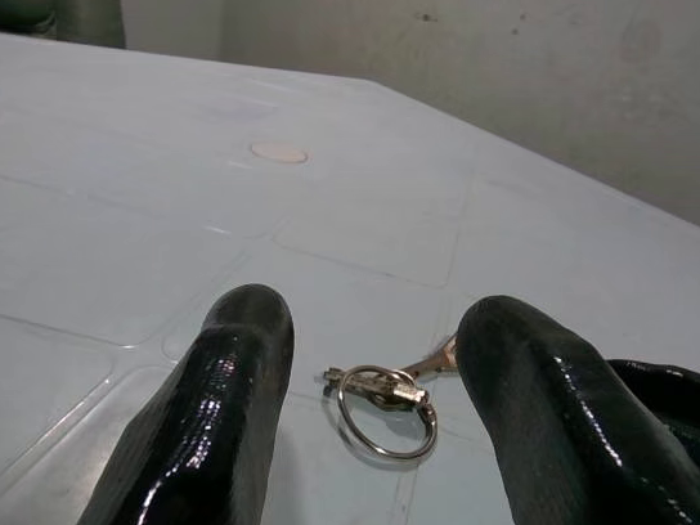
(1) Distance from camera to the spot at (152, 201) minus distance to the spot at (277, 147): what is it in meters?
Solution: -0.15
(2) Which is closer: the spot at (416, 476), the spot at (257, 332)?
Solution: spot at (257, 332)
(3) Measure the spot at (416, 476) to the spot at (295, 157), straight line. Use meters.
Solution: 0.33
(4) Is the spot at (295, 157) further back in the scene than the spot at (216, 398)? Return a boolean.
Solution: true
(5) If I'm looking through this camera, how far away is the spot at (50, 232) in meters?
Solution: 0.25
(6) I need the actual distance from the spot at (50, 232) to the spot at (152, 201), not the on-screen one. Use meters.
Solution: 0.07
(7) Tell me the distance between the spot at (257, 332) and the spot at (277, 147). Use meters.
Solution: 0.40
